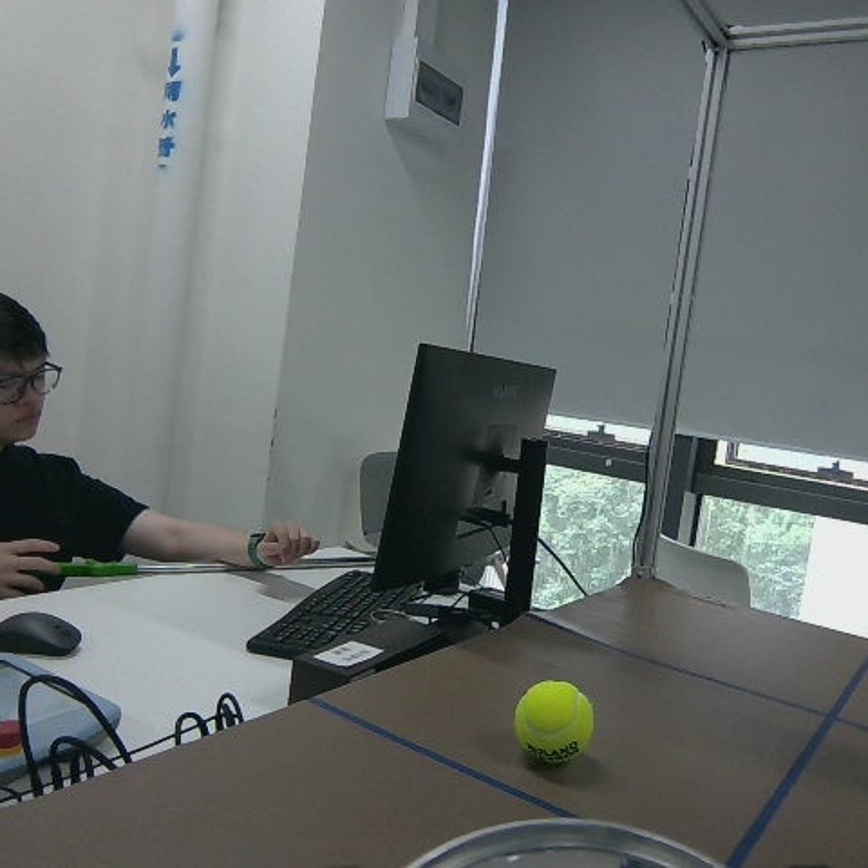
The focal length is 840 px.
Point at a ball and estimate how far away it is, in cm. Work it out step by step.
Pixel: (556, 713)
Endpoints: (525, 750), (582, 693)
Apparent size = √((582 - 525)² + (750 - 693)²) = 81 px
Actual size ≈ 6.7 cm
Depth = focal length · actual size / apparent size = 840 · 6.7 / 81 = 69.5 cm
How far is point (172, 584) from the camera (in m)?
1.402
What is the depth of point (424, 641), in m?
1.091
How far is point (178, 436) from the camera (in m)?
2.453
